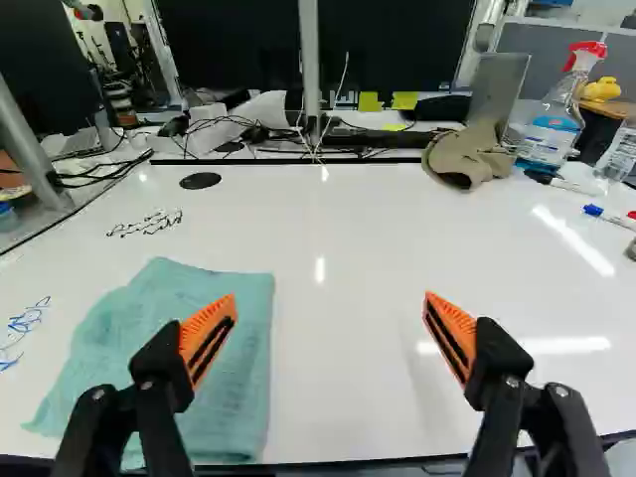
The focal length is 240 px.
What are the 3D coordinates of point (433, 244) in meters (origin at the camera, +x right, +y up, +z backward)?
(0.169, 0.005, -0.376)

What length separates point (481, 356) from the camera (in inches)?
4.44

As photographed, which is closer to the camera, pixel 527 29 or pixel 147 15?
pixel 527 29

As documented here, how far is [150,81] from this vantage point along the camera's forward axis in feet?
16.949

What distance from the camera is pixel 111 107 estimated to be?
2.866 ft

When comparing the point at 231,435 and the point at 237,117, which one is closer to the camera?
the point at 231,435

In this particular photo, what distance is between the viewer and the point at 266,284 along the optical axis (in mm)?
300

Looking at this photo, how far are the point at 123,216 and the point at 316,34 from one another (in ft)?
1.837

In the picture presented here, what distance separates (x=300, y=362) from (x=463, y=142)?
0.713 metres

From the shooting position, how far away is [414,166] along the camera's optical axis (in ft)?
2.054

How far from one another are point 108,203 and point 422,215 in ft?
2.037

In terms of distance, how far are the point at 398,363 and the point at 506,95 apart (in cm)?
79.4

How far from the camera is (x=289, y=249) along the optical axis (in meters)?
0.364

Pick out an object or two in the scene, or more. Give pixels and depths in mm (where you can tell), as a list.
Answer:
- spray bottle (553,124): 555 mm
- cap (468,157): 603 mm
- towel (223,359)

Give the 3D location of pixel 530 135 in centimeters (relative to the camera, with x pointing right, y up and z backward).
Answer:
(52.5, 29.2, -60.0)

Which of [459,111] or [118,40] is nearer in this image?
[459,111]

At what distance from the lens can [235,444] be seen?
17.8 centimetres

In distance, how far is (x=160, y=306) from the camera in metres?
0.252
